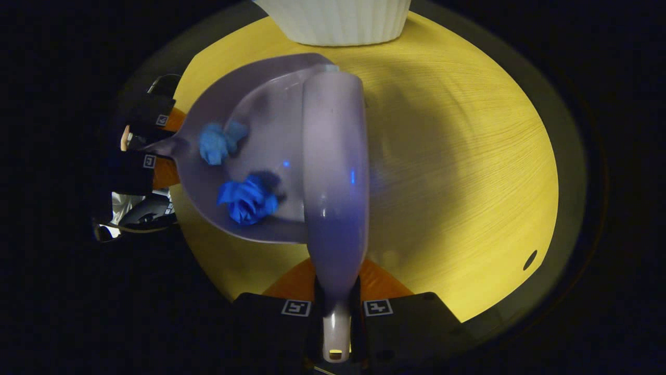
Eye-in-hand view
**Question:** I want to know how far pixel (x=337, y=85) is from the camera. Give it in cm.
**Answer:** 8.6 centimeters

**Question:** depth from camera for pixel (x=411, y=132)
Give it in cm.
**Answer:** 15.4 centimeters

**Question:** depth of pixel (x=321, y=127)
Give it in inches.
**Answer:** 3.4 inches

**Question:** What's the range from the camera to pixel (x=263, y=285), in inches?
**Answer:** 8.1 inches

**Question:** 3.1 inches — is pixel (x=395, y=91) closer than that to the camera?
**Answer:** no

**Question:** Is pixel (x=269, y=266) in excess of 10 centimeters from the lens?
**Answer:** yes

